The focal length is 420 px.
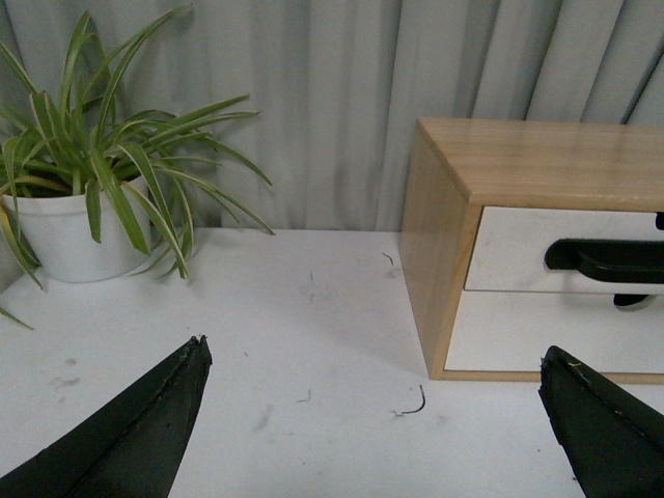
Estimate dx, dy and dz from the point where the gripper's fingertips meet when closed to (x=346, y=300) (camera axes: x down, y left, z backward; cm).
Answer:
(3.8, -1.0, -44.6)

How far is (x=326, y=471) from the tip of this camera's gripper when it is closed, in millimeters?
287

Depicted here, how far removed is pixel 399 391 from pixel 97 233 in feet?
1.071

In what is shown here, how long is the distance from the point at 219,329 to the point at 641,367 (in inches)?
17.70

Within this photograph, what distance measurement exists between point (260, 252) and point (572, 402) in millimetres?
580

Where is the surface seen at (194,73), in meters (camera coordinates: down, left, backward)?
(-0.251, 0.190, -0.569)

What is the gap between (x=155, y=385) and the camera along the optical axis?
0.261ft

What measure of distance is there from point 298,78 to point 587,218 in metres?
0.412

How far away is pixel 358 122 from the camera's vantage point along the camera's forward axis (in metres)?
0.602

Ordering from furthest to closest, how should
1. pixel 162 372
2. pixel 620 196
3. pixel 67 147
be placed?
1. pixel 67 147
2. pixel 620 196
3. pixel 162 372

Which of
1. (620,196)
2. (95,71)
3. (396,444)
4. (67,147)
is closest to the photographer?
(620,196)

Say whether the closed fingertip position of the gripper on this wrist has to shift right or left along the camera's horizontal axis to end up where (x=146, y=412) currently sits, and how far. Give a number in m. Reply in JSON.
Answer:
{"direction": "left", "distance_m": 0.042}

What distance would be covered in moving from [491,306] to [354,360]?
0.160 metres

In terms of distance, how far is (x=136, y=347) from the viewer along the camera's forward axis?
0.456 meters

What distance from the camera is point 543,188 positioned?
0.328m

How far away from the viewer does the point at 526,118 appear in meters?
0.593

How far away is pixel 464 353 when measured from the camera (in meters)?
0.406

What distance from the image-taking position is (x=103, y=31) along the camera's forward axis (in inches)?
21.11

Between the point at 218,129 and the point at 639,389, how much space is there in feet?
1.987

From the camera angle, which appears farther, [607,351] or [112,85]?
[112,85]

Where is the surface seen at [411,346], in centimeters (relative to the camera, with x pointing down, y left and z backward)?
(10.4, -9.1, -47.6)

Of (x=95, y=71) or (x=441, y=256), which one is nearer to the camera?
(x=441, y=256)

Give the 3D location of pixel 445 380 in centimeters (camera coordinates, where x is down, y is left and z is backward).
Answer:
(13.0, -11.8, -43.0)

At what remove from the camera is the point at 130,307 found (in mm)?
513

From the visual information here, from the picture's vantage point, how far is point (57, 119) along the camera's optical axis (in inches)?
18.37

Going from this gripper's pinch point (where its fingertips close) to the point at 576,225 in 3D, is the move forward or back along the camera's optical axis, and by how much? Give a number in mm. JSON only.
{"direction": "forward", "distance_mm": 227}

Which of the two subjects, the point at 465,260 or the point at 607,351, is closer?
the point at 465,260
